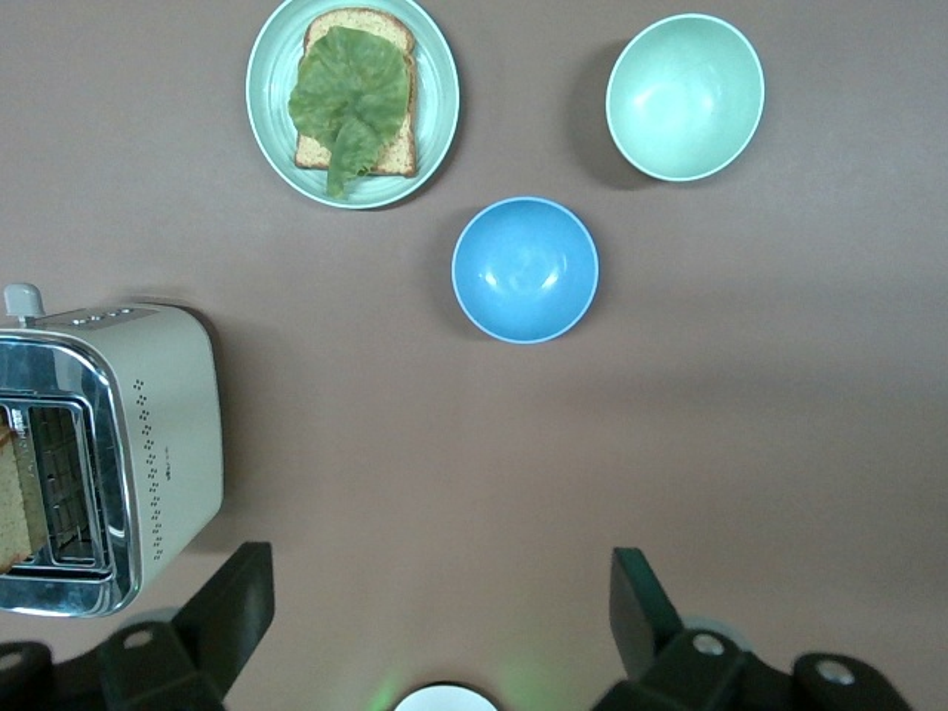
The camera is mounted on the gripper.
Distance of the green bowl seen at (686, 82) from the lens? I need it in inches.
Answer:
~20.8 in
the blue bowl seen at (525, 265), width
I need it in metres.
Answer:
~0.135 m
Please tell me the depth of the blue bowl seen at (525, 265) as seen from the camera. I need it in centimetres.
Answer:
~57.2 cm
